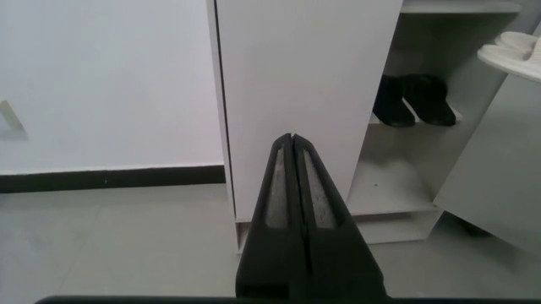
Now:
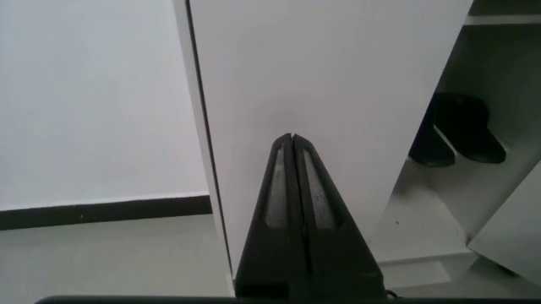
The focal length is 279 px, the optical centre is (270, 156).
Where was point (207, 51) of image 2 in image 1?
[230, 22]
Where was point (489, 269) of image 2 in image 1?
[455, 229]
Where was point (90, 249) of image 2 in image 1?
[113, 209]
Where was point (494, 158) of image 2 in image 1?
[446, 121]
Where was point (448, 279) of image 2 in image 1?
[419, 236]
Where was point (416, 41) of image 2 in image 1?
[369, 20]
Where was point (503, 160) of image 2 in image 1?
[454, 123]
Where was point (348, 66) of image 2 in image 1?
[324, 36]
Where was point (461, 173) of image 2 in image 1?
[428, 142]
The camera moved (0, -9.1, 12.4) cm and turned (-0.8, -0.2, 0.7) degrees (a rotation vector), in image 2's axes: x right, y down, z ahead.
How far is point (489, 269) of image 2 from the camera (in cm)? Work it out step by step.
Match in image 1: (455, 229)
Lens distortion: small
Corrected for the turn = (455, 229) rotated by (0.8, 0.2, -0.7) degrees = (457, 223)
Disparity in y = 223 - 269 = -46 px
Pixels from centre = 223 - 156 = 67 px
Depth = (focal length · move down - pixels from centre · move ahead) / disparity = (279 · (-9.1) - 67 · 12.4) / (-46) = (-2538.9 - 830.8) / (-46) = -3369.7 / (-46) = 73.3 cm
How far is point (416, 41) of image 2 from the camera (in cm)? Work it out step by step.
Match in image 1: (369, 20)
Lens distortion: small
Corrected for the turn = (369, 20) rotated by (0.8, 0.2, -0.7) degrees = (369, 14)
Disparity in x = 369 - 416 = -47 px
Pixels from centre = 369 - 270 = 99 px
Depth = (focal length · move right - pixels from centre · move ahead) / disparity = (279 · 0 - 99 · 12.4) / (-47) = (0 - 1227.6) / (-47) = -1227.6 / (-47) = 26.1 cm
